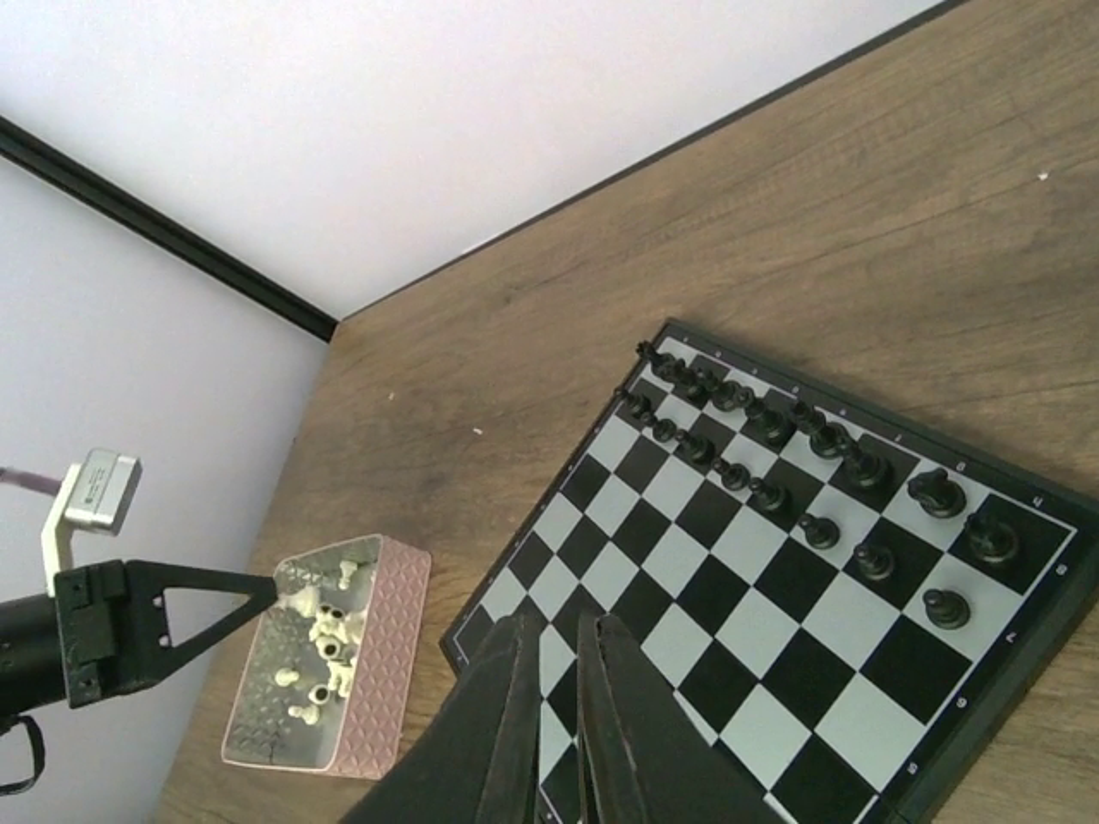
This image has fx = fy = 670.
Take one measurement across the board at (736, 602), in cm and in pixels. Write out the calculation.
True span ≈ 27.8 cm
Opposite edges: (557, 476), (967, 765)
Span in the image = √((967 − 557)² + (765 − 476)²) = 502 px
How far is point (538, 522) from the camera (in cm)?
46.2
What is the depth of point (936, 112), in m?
0.406
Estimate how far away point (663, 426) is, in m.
0.414
